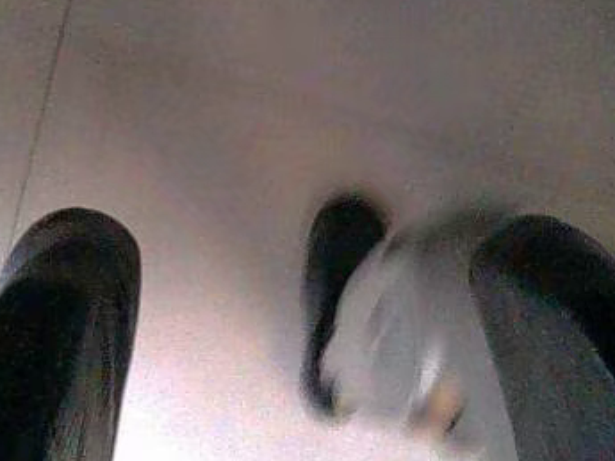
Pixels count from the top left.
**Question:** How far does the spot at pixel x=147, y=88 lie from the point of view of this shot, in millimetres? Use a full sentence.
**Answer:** In camera coordinates, the spot at pixel x=147, y=88 has a depth of 620 millimetres.

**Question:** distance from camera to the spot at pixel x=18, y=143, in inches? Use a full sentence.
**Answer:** The camera is separated from the spot at pixel x=18, y=143 by 25 inches.

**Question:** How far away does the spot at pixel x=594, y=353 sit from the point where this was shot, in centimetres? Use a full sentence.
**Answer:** Along the camera's viewing axis, the spot at pixel x=594, y=353 is 7 centimetres out.

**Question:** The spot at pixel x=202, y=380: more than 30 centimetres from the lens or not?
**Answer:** yes

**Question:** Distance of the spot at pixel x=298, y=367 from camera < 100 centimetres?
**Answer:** yes

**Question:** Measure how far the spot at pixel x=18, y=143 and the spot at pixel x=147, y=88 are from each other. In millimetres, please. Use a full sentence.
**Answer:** The spot at pixel x=147, y=88 lies at a distance from the spot at pixel x=18, y=143 of about 124 millimetres.

